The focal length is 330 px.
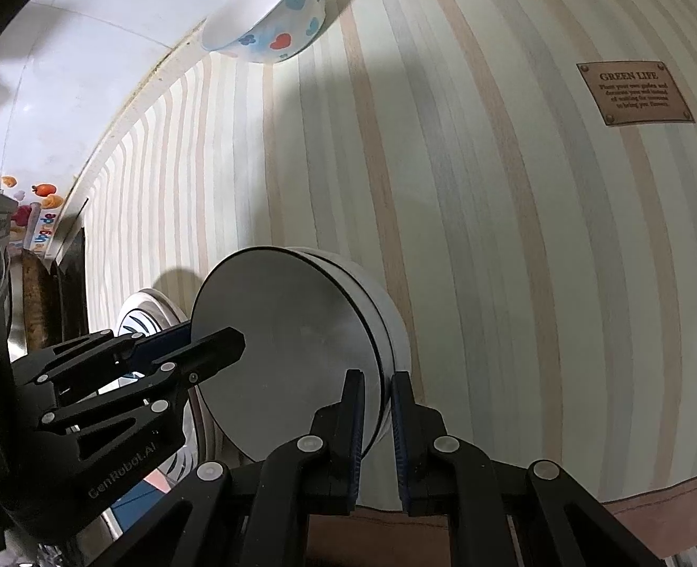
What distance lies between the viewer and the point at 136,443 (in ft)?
0.253

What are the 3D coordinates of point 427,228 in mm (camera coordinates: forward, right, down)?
(179, 45, -31)

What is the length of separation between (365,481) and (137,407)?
0.166 m

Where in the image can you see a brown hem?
(695,508)

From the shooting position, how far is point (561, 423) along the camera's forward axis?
5.55 inches

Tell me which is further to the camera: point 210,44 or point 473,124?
point 210,44

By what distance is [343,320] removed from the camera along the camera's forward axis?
0.516 ft

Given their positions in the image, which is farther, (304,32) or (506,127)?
(304,32)

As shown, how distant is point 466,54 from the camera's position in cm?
16.3

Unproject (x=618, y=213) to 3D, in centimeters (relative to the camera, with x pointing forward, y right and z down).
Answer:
(12.6, 14.2, -4.0)

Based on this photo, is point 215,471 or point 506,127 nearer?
point 215,471

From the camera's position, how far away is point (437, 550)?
173 mm

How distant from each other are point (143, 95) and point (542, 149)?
0.470m

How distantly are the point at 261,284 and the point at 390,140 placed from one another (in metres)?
0.118

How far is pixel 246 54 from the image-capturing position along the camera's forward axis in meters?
0.202

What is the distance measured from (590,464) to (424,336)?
0.134 metres

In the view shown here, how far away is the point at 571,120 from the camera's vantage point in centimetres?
13.5

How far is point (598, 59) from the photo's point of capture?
0.120m
